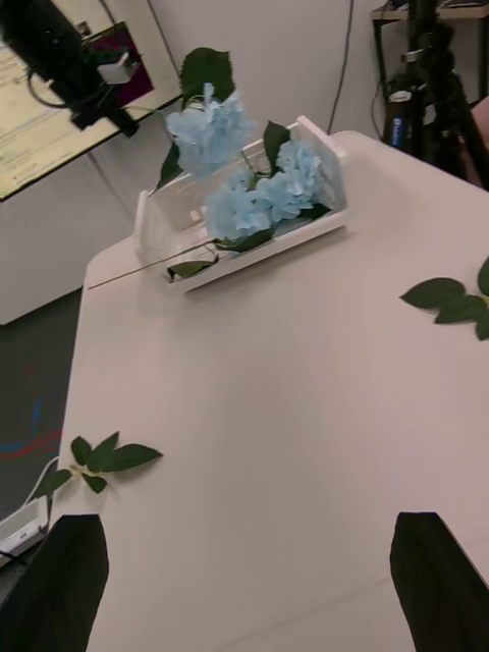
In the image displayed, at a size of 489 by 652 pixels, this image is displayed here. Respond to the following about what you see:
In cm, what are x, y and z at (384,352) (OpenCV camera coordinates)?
(16.8, 3.0, 46.4)

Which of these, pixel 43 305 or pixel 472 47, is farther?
pixel 43 305

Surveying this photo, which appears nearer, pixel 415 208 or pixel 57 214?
pixel 415 208

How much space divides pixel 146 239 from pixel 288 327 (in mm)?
309

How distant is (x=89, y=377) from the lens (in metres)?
0.655

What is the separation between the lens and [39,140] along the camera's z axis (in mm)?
1659

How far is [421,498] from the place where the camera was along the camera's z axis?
34.2 cm

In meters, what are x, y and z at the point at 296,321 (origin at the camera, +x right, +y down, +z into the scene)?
(0.080, -0.008, 0.559)

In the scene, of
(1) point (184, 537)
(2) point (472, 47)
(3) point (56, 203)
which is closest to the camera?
(1) point (184, 537)

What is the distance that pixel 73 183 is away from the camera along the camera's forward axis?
2185 millimetres

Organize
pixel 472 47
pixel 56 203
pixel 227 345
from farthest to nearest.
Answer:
pixel 56 203
pixel 472 47
pixel 227 345

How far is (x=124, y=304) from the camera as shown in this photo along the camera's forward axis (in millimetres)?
777

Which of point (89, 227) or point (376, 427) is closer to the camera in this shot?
point (376, 427)

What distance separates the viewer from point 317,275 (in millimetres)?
612

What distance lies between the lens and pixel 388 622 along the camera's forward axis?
292 millimetres

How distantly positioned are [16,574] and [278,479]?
1.390 m

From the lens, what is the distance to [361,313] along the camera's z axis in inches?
20.54

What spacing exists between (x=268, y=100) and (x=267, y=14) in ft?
1.223

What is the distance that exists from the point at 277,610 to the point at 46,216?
2.424 m

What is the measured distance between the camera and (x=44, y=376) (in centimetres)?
213.0

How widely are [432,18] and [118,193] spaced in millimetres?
1866

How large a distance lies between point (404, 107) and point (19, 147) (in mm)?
1487

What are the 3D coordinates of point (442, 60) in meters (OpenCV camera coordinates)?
(0.386, -0.507, 0.752)
